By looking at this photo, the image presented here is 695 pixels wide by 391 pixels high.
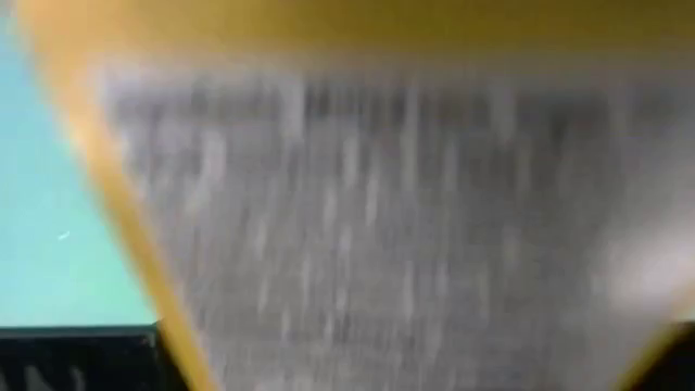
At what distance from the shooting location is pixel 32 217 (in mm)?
161

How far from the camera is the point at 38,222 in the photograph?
0.161 metres
